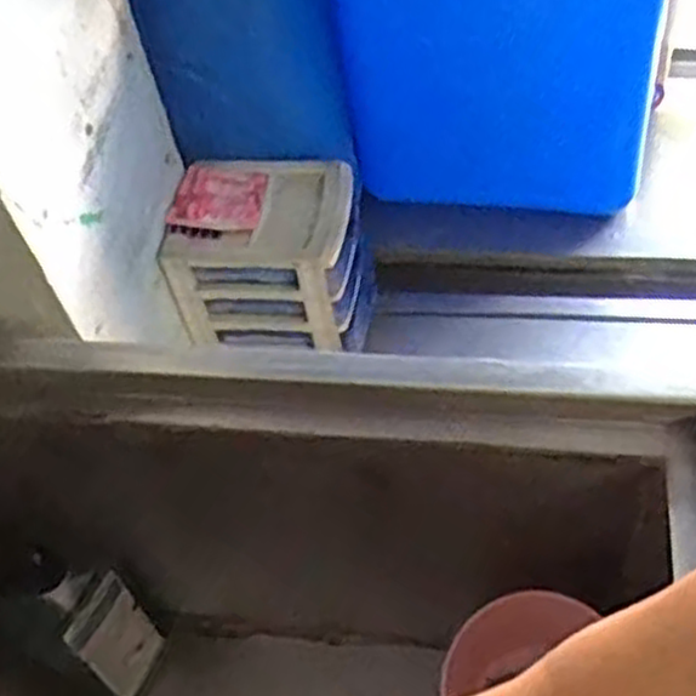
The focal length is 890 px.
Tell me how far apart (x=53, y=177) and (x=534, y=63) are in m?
0.531

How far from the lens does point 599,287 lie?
3.578 feet

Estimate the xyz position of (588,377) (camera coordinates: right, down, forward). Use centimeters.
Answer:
(16.2, 2.0, 59.4)

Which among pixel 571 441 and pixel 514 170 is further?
pixel 514 170

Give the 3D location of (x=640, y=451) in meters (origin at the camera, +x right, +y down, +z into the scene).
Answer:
(0.195, 0.069, 0.587)

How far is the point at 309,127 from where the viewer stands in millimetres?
956

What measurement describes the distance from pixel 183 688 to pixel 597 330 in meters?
0.552

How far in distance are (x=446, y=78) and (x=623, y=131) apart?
0.731 ft

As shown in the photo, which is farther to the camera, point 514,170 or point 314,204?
point 514,170

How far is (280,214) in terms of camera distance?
33.78 inches

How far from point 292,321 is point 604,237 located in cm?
39.5

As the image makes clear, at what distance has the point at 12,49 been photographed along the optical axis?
0.604 meters

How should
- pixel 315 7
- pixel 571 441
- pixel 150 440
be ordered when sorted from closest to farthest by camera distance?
pixel 571 441, pixel 150 440, pixel 315 7

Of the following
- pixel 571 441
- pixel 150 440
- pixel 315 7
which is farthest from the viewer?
pixel 315 7

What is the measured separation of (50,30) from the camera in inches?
25.29

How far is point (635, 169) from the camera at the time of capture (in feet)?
3.311

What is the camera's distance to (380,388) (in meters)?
0.618

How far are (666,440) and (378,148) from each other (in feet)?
1.791

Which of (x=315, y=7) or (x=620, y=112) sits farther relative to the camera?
(x=620, y=112)

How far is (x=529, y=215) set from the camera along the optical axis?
3.408 ft

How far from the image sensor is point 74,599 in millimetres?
829

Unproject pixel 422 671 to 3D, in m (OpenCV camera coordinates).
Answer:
(0.077, 0.322, 0.934)

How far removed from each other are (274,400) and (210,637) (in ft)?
1.392
